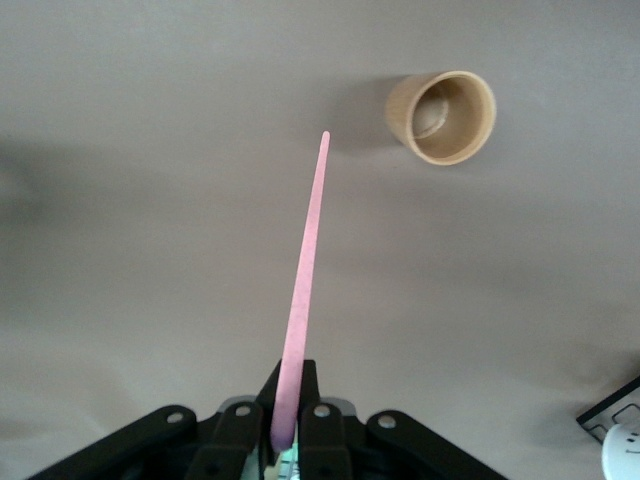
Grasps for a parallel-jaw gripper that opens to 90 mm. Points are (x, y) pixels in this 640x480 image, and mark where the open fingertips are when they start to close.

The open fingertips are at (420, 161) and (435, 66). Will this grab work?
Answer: Yes

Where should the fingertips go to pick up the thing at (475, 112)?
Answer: [[422, 162], [433, 67]]

